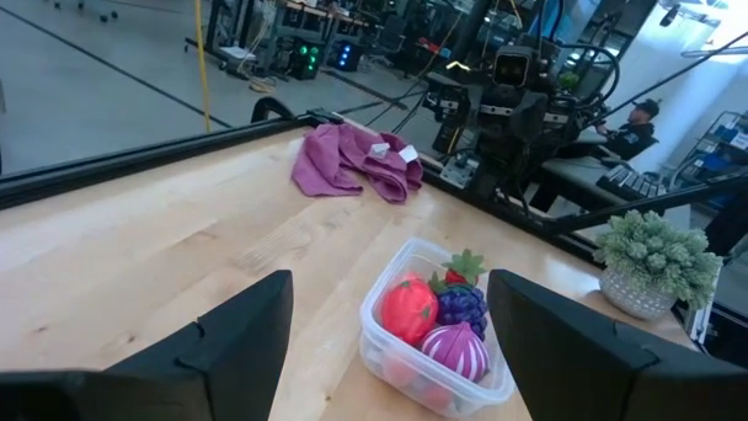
Does the round red toy fruit at (x=410, y=305) appear on the left or right relative to the tool tip?
Answer: right
Move the jaws to point at the box at (x=426, y=382): how far each way? Measure in cm. Just the number. Count right and down as positive.
Answer: (3.8, 14.5)
how much further does the gripper need to advance to be level with the dark purple spiky fruit at (x=461, y=299)
Measure in cm. Just the number.
Answer: 20.8
Sideways distance, fingertips to the dark purple spiky fruit at (x=461, y=299)? Measure in cm. Just the number. Count right as positive.
Answer: 8.0
Robot, how far up or down in your own frame do you need to shift to line up with the round red toy fruit at (x=410, y=305)? Measure in cm. Just the number. Positive means down.
Answer: 12.4
vertical distance from gripper axis to the dark purple spiky fruit at (x=461, y=299) (gripper frame)? Measure in cm. Just the number. Count down as positive.
Answer: 12.8
